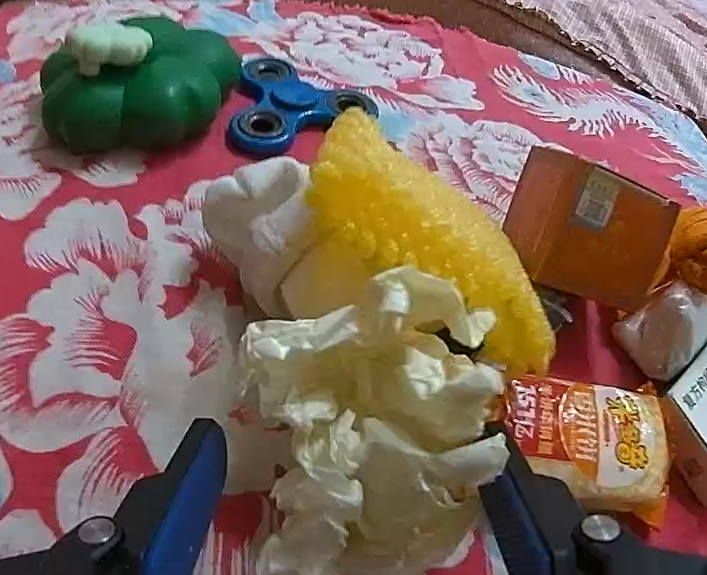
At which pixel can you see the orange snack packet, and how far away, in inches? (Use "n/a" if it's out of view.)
(601, 439), 5.3in
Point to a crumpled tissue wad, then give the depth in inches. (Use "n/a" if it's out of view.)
(372, 414), 4.1in
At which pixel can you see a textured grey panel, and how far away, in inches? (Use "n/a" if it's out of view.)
n/a
